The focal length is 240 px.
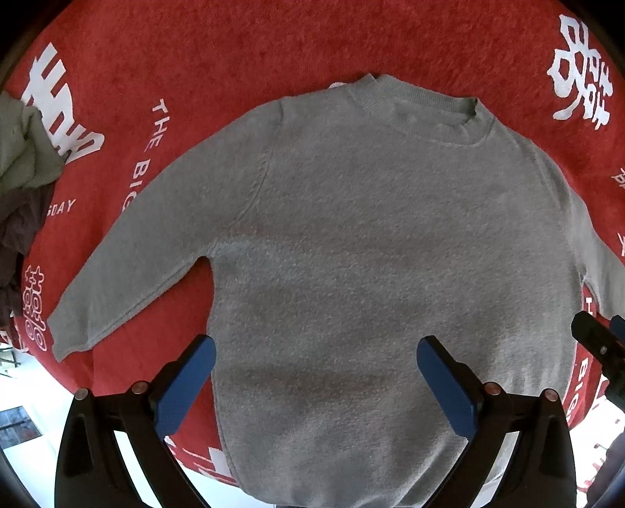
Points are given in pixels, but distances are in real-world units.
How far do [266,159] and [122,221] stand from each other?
0.189 meters

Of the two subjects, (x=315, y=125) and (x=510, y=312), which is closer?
(x=510, y=312)

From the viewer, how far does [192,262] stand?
0.597 ft

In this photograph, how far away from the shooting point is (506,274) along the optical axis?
0.166 metres

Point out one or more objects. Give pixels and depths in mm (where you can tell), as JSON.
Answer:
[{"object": "small grey sweater", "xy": [363, 250], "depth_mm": 177}, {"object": "red blanket", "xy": [274, 47]}]

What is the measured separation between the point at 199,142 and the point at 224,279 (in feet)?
0.586

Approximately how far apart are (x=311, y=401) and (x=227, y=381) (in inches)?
2.66

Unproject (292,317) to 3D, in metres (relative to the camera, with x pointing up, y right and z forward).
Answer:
(-0.037, -0.017, 0.171)

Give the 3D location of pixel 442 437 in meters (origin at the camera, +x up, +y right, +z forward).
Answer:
(-0.145, 0.107, 0.144)

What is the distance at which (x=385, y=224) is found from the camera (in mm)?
181

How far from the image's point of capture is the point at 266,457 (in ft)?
0.501

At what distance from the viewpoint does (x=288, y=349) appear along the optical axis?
0.547 feet

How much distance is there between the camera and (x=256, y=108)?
0.215 metres

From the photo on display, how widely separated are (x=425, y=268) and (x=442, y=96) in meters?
0.207

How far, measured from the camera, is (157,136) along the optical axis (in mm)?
250

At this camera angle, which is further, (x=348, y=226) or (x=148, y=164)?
(x=148, y=164)

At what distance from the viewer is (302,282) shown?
0.175 meters
